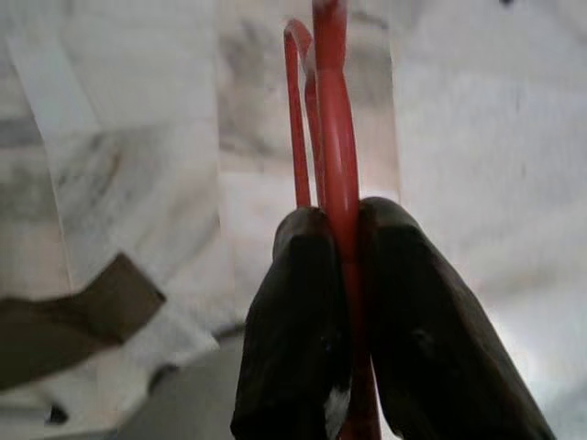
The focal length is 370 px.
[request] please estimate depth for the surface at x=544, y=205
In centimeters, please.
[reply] 58.9
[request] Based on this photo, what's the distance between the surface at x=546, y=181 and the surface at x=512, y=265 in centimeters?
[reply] 14.7
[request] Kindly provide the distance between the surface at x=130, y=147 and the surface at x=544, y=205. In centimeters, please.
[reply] 74.1
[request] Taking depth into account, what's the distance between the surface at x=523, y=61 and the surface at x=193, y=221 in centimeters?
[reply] 62.3
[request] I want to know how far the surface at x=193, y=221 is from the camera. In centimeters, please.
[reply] 66.4
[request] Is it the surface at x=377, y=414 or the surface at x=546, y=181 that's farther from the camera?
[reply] surface at x=546, y=181
